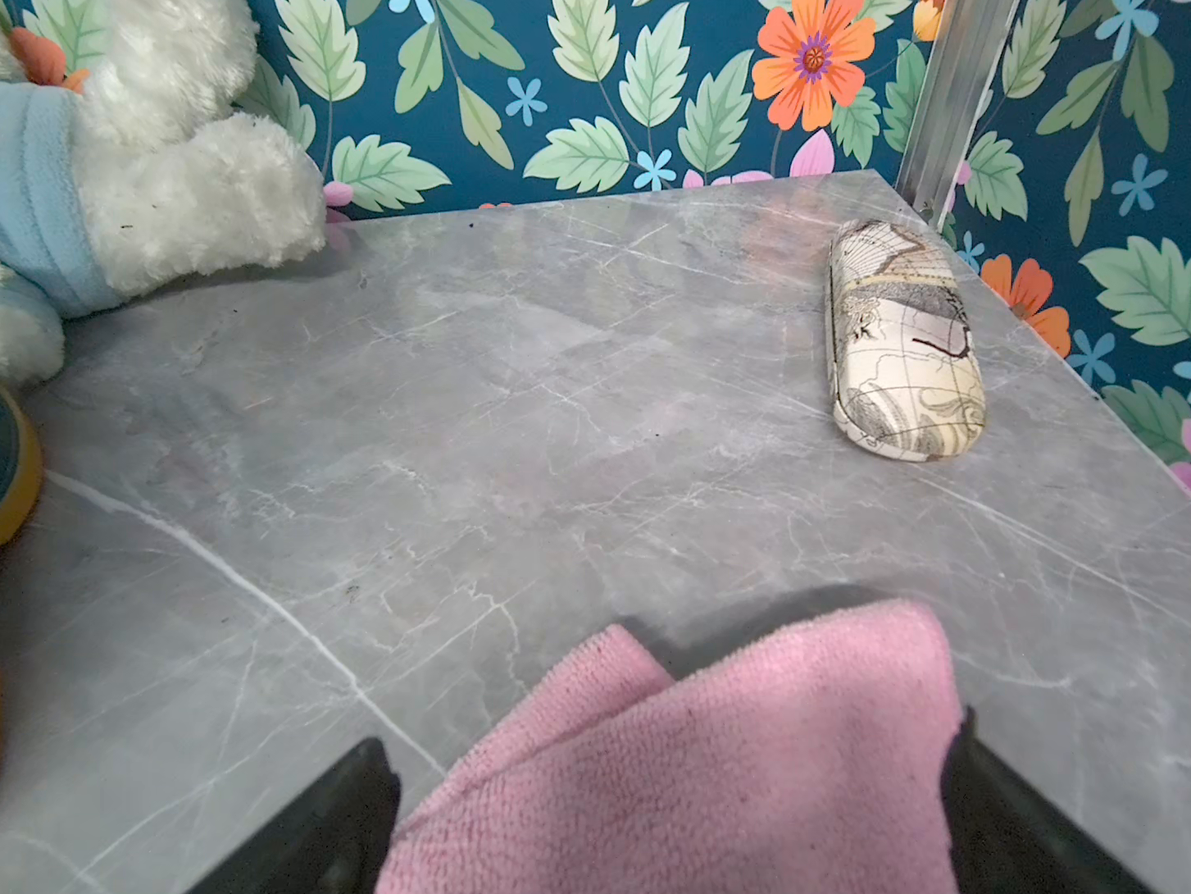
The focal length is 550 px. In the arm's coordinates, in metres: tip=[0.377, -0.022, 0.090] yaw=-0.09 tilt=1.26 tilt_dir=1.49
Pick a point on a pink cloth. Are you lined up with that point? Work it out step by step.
Pink cloth: pixel (715, 812)
Where the gripper would land if lowered straight down: (655, 839)
Gap right in the picture ≈ 0.014 m
Gap up in the picture ≈ 0.005 m
Picture right, in the arm's axes = (cos(yaw), sin(yaw)) = (cos(-0.09), sin(-0.09)) = (0.996, -0.090)
Picture up, in the arm's axes = (-sin(yaw), cos(yaw)) = (0.090, 0.996)
Move = gap right × picture right + gap up × picture up = 0.014 × (0.996, -0.090) + 0.005 × (0.090, 0.996) = (0.014, 0.004) m
Goal = tip + move = (0.377, -0.022) + (0.014, 0.004) = (0.391, -0.018) m
Distance to move = √(0.014² + 0.004²) = 0.015 m
Lined up (within 0.02 m)? 0.015 < 0.02, so yes
